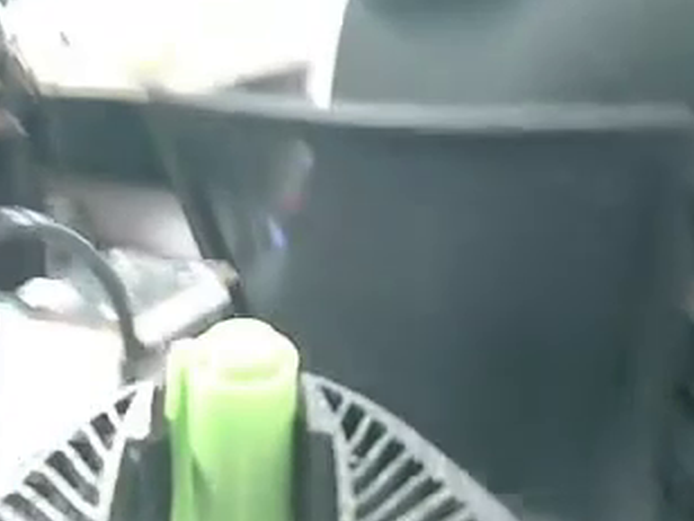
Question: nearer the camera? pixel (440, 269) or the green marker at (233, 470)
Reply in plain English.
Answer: It looks like the green marker at (233, 470) is nearer.

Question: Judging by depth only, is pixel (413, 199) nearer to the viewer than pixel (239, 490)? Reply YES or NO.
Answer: NO

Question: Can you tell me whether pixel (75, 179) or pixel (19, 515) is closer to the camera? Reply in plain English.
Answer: Pixel (19, 515) is the nearer one.

